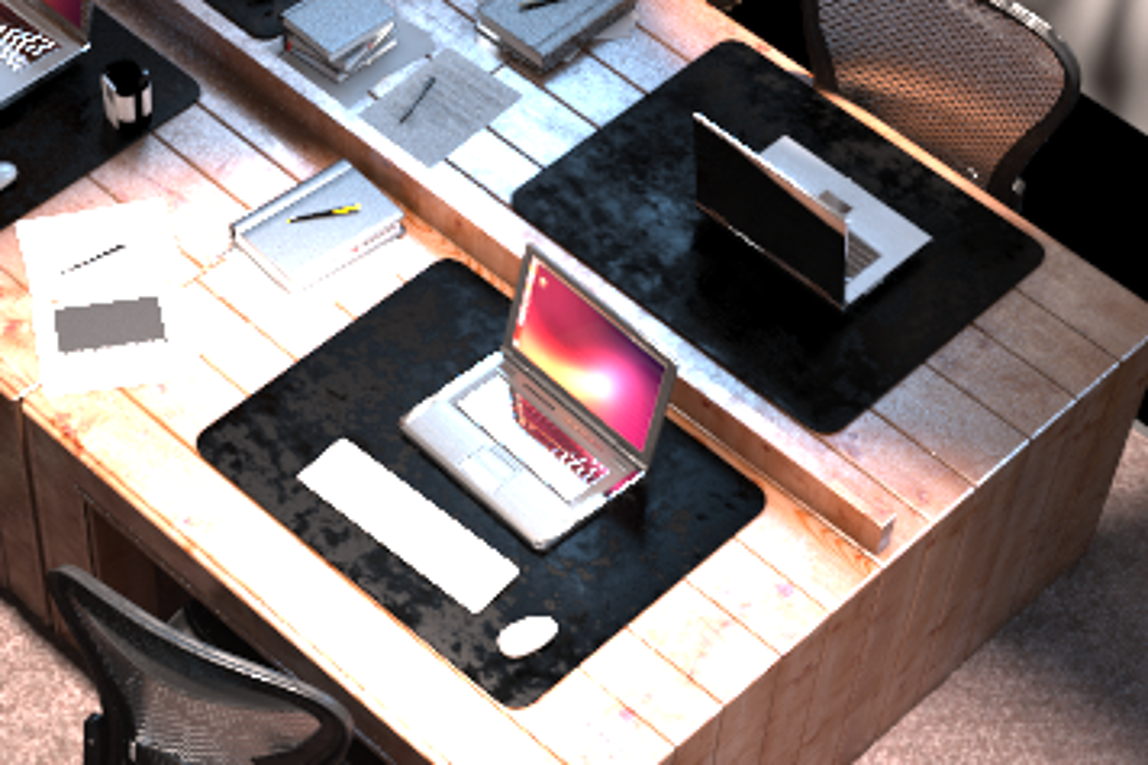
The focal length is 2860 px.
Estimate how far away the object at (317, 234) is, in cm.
552.1
